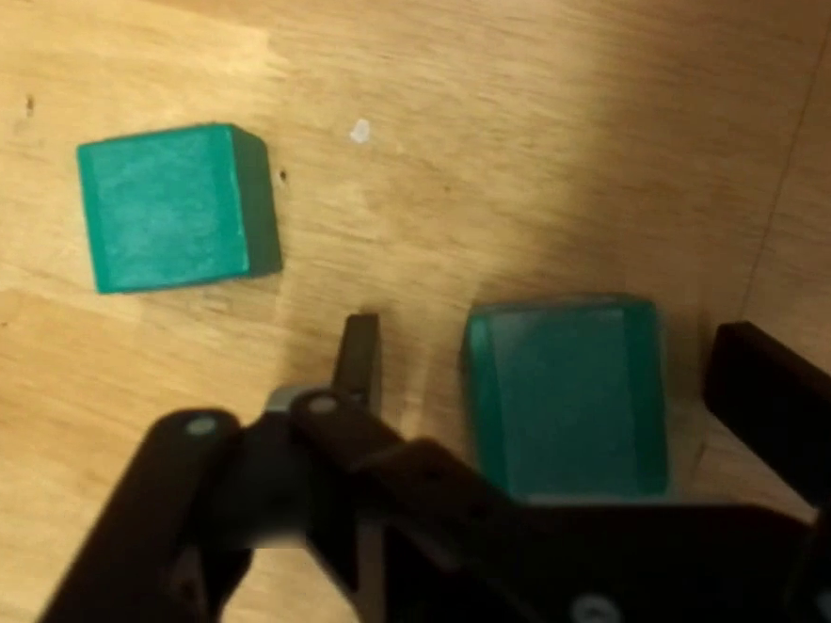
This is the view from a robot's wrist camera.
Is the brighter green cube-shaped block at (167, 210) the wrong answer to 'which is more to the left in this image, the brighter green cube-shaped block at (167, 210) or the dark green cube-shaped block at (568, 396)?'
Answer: No
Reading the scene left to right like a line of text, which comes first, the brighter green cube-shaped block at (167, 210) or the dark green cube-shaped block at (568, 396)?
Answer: The brighter green cube-shaped block
